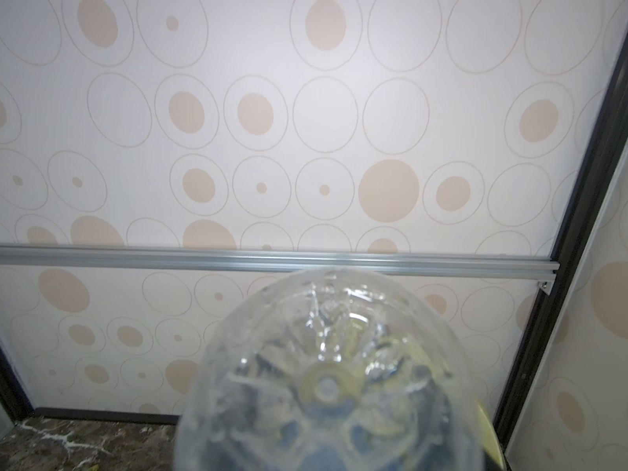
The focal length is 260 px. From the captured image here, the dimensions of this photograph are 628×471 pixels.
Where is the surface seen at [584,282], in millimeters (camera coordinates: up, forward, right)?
(-75, 412, 466)

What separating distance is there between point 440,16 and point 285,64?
0.23 metres

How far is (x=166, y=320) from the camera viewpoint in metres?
0.62

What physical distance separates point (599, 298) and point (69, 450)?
109.0cm

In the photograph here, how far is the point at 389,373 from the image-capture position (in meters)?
0.06

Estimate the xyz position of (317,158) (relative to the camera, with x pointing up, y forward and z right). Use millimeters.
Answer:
(121, 442, 9)

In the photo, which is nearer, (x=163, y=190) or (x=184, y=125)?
(x=184, y=125)

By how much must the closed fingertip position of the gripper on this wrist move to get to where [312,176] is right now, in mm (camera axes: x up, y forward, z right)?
(145, 361, -7)

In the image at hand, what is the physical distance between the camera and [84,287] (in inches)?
24.00

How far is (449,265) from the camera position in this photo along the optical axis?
1.504 ft

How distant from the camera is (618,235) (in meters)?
0.36

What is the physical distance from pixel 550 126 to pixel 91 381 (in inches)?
43.35

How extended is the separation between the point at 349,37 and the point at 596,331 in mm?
578

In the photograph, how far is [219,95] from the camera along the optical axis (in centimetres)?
42.7

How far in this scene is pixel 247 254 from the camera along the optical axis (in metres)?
0.51

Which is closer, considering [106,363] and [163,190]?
[163,190]

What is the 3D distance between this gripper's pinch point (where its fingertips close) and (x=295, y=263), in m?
0.41

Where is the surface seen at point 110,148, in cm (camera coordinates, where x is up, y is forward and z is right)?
(13.9, 48.3, -34.5)

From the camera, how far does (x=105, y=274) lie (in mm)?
590

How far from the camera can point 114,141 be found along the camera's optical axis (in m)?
0.48

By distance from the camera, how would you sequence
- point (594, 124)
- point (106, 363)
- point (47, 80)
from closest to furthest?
point (594, 124)
point (47, 80)
point (106, 363)

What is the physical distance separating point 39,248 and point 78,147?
0.22 m

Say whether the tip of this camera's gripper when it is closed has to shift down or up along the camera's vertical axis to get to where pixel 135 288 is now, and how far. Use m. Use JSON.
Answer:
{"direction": "down", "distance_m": 0.056}

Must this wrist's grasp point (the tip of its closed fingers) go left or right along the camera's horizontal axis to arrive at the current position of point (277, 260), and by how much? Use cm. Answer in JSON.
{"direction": "left", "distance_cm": 7.2}

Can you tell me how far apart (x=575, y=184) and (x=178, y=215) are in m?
0.70

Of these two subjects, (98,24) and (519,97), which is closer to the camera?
(519,97)

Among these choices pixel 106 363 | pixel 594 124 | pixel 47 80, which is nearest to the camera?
pixel 594 124
